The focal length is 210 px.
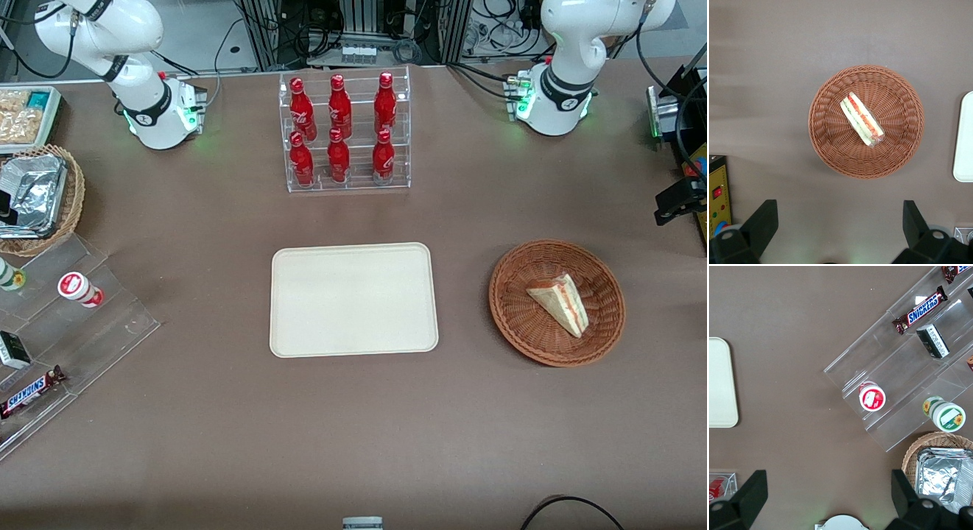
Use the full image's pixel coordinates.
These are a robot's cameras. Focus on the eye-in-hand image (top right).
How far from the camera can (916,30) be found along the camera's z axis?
532 millimetres

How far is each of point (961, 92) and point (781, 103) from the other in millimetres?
490

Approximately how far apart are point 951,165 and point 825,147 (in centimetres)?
37.0

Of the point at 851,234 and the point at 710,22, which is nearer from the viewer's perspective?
the point at 710,22

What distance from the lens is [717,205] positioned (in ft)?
1.941

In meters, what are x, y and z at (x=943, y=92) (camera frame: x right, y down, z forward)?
(0.279, -0.107, 0.560)

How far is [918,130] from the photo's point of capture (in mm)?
530

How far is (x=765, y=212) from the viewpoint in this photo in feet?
0.432

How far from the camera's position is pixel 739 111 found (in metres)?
0.605

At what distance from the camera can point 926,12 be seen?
522mm

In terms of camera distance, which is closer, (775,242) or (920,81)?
(920,81)

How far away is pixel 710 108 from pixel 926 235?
65.3cm

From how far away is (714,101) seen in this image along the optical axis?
603 mm

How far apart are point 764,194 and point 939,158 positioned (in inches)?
20.90

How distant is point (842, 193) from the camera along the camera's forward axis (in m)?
0.639

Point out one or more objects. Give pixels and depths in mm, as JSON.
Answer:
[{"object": "round reddish-brown basket", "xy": [824, 144], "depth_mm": 575}, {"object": "sandwich", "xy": [861, 119], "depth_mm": 489}]

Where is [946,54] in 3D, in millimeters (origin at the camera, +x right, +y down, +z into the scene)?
(276, -203, 539)

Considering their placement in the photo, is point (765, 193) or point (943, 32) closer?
point (943, 32)
